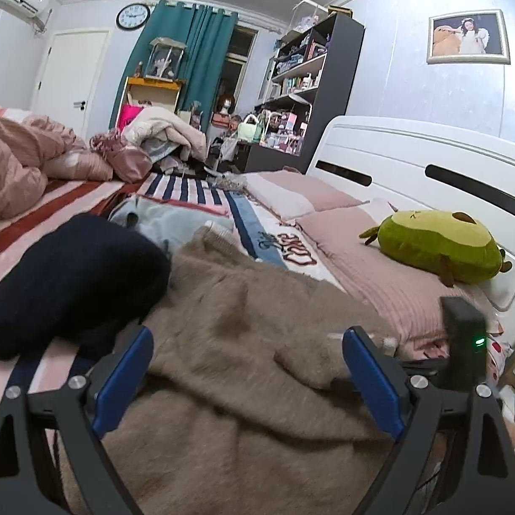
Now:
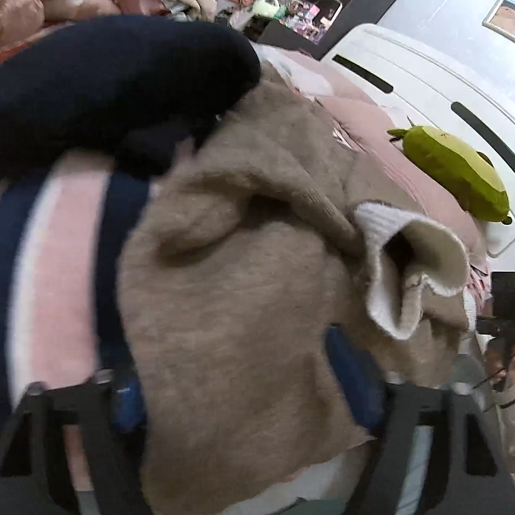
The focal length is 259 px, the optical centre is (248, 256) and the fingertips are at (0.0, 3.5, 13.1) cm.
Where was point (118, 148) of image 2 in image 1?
[77, 342]
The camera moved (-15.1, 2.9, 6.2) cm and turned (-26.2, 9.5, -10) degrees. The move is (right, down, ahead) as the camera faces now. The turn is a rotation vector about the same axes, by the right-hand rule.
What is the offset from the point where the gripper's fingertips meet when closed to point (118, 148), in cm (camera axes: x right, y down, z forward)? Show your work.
Match in image 1: (77, 342)
Lens distortion: too large to triangulate
Depth ~ 15.1 cm
Right of the camera ~ -9.0 cm
Down from the camera ~ -7.5 cm
From the fingertips = (right, down, depth) - fingertips = (-9.0, -7.5, 15.1) - (0.0, 3.5, 13.1) = (-9.0, -11.0, 2.0) cm
Between the fingers? no
